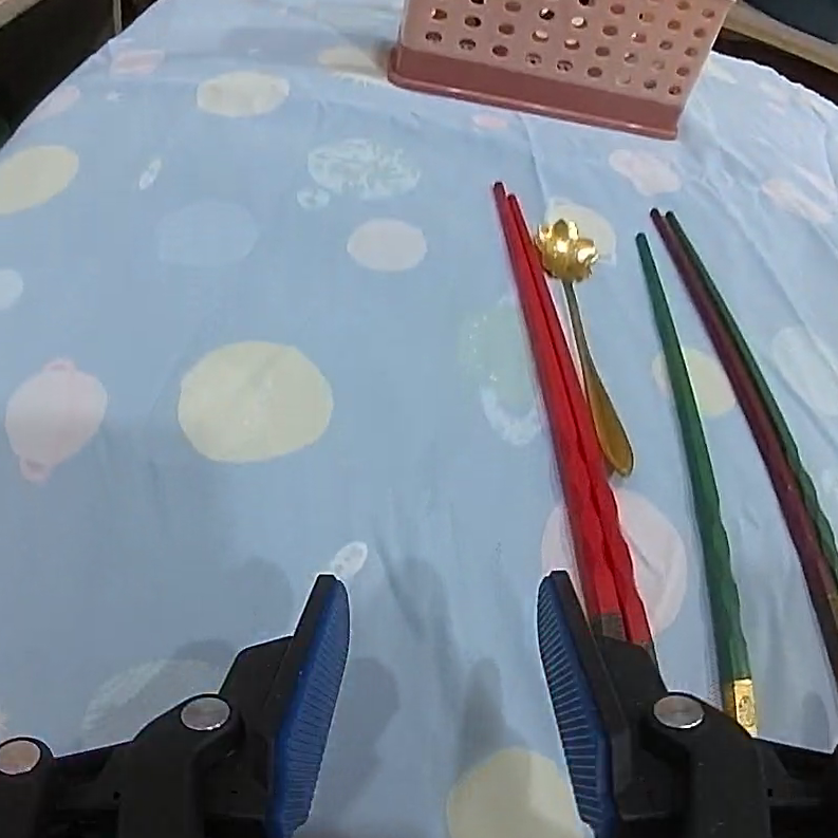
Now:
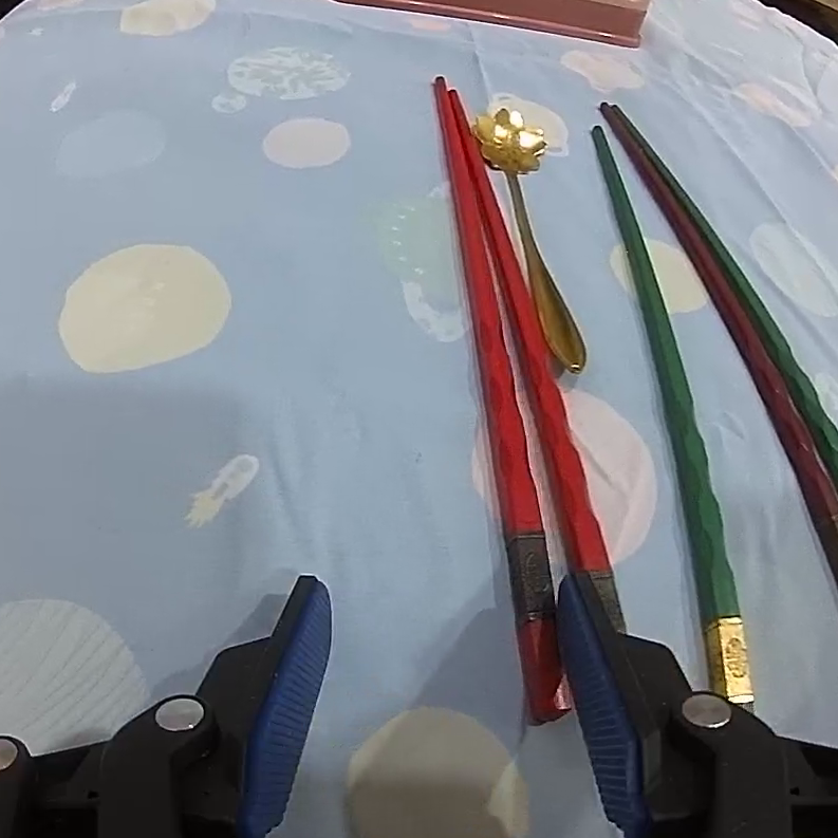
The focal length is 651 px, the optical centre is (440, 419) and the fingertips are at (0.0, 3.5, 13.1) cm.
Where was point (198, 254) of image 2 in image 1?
[301, 355]
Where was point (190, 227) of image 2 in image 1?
[289, 325]
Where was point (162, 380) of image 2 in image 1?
[274, 471]
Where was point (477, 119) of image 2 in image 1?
[538, 231]
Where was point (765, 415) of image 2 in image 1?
[778, 508]
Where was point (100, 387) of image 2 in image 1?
[217, 472]
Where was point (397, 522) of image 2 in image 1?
[484, 603]
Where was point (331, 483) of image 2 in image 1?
[429, 570]
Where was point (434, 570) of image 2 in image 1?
[513, 643]
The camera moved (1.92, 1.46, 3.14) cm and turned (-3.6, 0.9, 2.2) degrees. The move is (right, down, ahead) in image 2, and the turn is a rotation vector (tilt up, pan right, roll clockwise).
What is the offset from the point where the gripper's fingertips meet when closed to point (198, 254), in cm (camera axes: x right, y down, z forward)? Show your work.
Same point in image 1: (301, 355)
Lens distortion: too large to triangulate
Depth by eye ≈ 17.2 cm
Right of the camera ≈ -6.9 cm
Down from the camera ≈ -4.7 cm
From the fingertips = (right, down, depth) - fingertips = (-6.9, -4.7, 17.2) - (0.0, 3.5, 13.1) = (-6.9, -8.2, 4.1) cm
Between the fingers? no
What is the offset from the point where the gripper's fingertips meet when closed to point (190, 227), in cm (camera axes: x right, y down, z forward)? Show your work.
Same point in image 1: (289, 325)
Lens distortion: too large to triangulate
Depth by eye ≈ 17.7 cm
Right of the camera ≈ -7.4 cm
Down from the camera ≈ -5.7 cm
From the fingertips = (right, down, depth) - fingertips = (-7.4, -5.7, 17.7) - (0.0, 3.5, 13.1) = (-7.4, -9.2, 4.6) cm
Between the fingers? no
